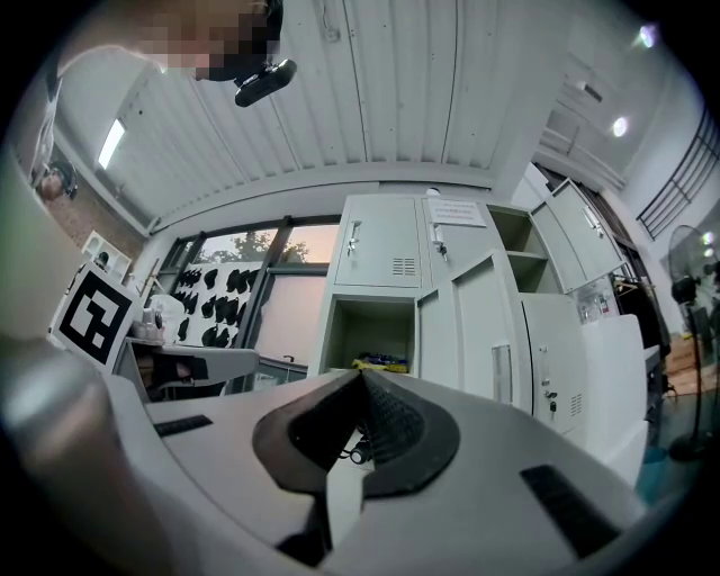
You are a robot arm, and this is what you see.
pixel [369, 252] or pixel [446, 176] nearer to camera
pixel [369, 252]

Checking: how far is pixel [208, 285] from my camera right now?
roughly 1.60 m

dist pixel [446, 176] to pixel [304, 300]?
roughly 1.69 m

